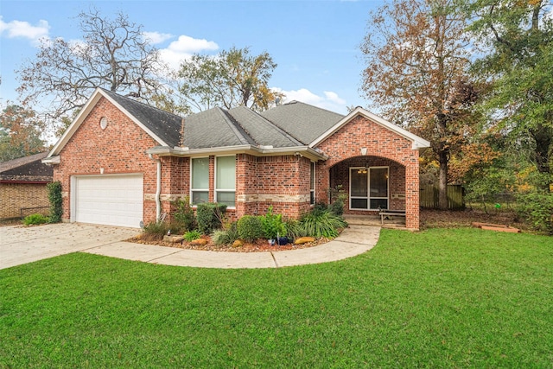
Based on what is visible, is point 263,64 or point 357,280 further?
point 263,64

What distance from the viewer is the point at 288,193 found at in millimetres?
8820

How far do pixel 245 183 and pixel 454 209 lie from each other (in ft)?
47.3

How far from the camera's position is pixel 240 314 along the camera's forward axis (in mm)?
3381

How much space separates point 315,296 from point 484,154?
13222 mm

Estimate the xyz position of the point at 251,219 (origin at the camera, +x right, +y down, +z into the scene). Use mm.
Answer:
(-751, 1043, 7445)

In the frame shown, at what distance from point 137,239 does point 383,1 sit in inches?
704

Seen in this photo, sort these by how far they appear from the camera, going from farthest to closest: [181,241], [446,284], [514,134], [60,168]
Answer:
[60,168]
[514,134]
[181,241]
[446,284]

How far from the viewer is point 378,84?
51.3 feet

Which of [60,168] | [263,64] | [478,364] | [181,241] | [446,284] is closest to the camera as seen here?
[478,364]

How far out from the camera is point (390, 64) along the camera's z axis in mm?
15148

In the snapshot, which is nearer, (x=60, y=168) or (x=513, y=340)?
(x=513, y=340)

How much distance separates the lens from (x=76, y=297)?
3887 millimetres

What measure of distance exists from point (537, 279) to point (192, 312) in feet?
19.6

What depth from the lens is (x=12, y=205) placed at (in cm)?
1377

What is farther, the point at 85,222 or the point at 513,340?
the point at 85,222

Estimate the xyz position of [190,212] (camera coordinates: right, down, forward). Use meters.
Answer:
(-3.12, 1.00, 9.16)

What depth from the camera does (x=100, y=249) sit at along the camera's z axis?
6930mm

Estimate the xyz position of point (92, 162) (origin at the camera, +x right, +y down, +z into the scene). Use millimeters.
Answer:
(-8067, -982, 11055)

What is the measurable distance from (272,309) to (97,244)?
264 inches

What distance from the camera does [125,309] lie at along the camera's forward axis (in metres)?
3.51

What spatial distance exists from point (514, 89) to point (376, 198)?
6.73m

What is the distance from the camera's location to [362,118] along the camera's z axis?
32.9 feet
